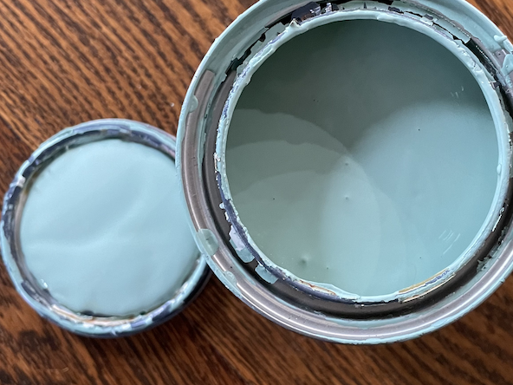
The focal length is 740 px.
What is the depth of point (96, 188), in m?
0.29
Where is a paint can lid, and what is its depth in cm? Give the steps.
Location: (112, 226)
Edges: (81, 124), (124, 334)
Apparent size = √((124 - 81)² + (334 - 124)²) = 214 px
Real size ≈ 8.4 cm
Distance = focal length · real size / apparent size = 740 · 8.4 / 214 = 29.0 cm
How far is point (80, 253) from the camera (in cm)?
28.7
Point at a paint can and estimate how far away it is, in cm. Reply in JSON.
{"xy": [498, 98], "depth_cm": 20.7}
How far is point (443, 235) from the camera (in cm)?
22.7
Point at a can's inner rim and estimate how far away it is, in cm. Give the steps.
Location: (491, 106)
Edges: (307, 290), (429, 17)
Apparent size = √((429 - 307)² + (290 - 17)²) = 299 px
Real size ≈ 8.4 cm
Distance = focal length · real size / apparent size = 740 · 8.4 / 299 = 20.8 cm
